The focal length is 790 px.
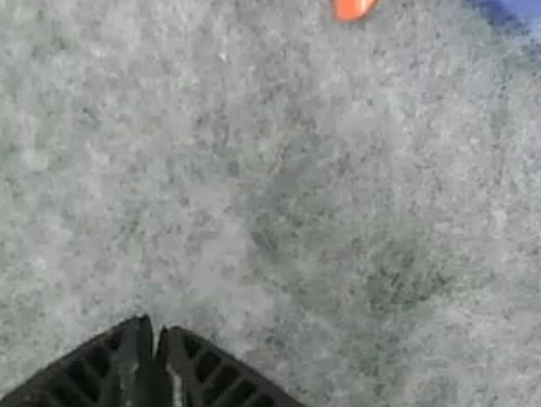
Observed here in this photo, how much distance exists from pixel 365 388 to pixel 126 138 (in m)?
0.068

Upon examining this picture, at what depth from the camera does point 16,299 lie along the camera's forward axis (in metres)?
0.123

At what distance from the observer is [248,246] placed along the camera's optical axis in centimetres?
14.3

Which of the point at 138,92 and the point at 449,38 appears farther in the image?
the point at 449,38

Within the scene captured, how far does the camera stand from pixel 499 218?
17.3 cm

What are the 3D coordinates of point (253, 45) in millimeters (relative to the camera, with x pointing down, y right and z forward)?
(-28, -3, 144)

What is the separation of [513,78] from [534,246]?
0.120 ft

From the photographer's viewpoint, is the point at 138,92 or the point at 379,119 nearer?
the point at 138,92

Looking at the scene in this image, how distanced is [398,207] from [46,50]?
75 millimetres

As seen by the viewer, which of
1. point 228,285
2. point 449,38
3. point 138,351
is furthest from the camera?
point 449,38

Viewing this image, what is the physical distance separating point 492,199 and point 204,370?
8.1 centimetres

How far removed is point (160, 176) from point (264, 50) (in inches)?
1.21

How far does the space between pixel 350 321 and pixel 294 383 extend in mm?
17

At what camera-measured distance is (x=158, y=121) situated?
0.442 ft

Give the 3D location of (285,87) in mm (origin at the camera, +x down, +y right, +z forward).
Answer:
(-21, 3, 147)

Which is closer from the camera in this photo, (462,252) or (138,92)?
(138,92)

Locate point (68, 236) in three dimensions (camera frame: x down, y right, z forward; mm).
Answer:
(5, -33, 127)

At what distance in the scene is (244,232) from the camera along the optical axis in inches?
5.63

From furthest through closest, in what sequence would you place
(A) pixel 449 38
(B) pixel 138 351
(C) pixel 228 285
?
(A) pixel 449 38, (C) pixel 228 285, (B) pixel 138 351

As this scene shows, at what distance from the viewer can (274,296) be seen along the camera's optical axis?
0.480 ft

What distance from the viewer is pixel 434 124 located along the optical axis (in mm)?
165

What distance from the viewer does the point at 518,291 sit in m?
0.176

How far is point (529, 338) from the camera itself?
0.177 m
